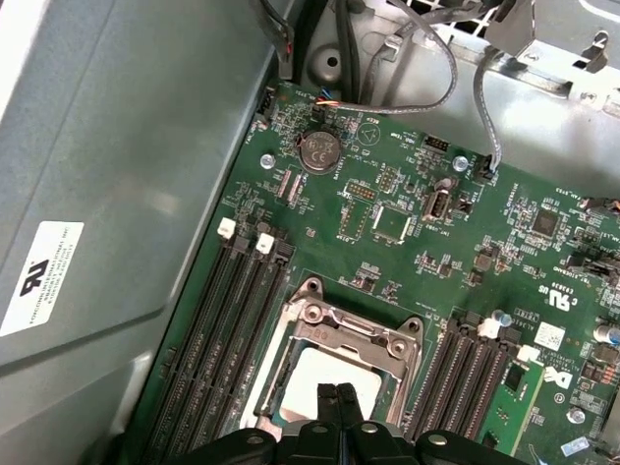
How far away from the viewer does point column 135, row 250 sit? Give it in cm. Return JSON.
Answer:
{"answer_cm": 14.3}
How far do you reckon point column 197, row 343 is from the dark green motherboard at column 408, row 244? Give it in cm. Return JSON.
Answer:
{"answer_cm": 12.2}
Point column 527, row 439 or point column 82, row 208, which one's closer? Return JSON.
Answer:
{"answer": "point column 82, row 208"}
